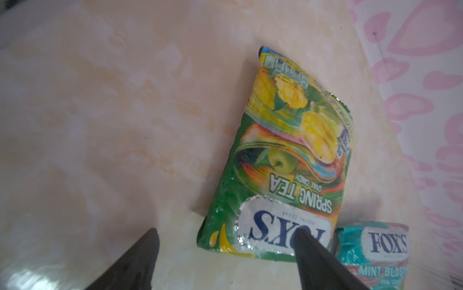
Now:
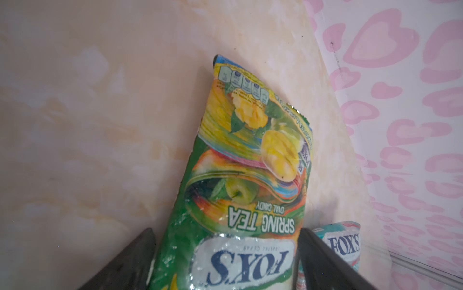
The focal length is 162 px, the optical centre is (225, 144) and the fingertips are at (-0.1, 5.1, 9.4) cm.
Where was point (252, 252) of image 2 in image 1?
[290, 219]
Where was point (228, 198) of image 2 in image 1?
[269, 166]
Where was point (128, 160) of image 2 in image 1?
[192, 130]
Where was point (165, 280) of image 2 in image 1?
[216, 226]
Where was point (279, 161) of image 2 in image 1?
[317, 141]
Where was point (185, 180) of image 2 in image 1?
[234, 148]
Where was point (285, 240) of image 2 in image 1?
[322, 218]
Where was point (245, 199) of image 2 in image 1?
[285, 169]
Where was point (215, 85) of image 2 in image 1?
[261, 70]
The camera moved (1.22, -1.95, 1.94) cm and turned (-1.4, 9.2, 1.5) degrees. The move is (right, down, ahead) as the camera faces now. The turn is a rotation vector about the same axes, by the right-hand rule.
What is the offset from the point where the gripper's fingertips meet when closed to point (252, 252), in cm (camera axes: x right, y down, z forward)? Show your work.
Match in image 1: (290, 219)
Lens distortion: small
With the camera's turn undone = (290, 219) rotated by (1.4, -9.2, -1.5) degrees = (263, 209)
Parallax in y = 209 - 252 = -43 px
Pixels from centre = 209 - 144 = 65 px
Depth = (focal length * move down - pixels from centre * move ahead) / parallax = (162 * (-1.95) - 65 * 1.94) / (-43) = (-315.9 - 126.1) / (-43) = -442 / (-43) = 10.3 cm
Right of the camera ≈ 1.8 cm
Down from the camera ≈ 6.4 cm
From the fingertips = (right, down, depth) - fingertips = (1.8, 6.4, 10.3) - (-0.1, 5.1, 9.4) = (1.9, 1.3, 0.9) cm
Between the fingers? maybe
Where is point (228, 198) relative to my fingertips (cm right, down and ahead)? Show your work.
Match in image 1: (269, 166)
Lens distortion: small
With the camera's turn undone = (269, 166) rotated by (1.4, -9.2, -1.5) degrees = (242, 161)
Parallax in y = 161 - 198 = -37 px
Pixels from centre = 161 - 144 = 17 px
Depth = (focal length * move down - pixels from centre * move ahead) / parallax = (162 * (-1.95) - 17 * 1.94) / (-37) = (-315.9 - 32.98) / (-37) = -348.88 / (-37) = 9.4 cm
Right of the camera ≈ 0.2 cm
Down from the camera ≈ 2.9 cm
From the fingertips = (right, down, depth) - fingertips = (0.2, 2.9, 9.4) - (-0.1, 5.1, 9.4) = (0.3, -2.2, 0.0) cm
Between the fingers? no
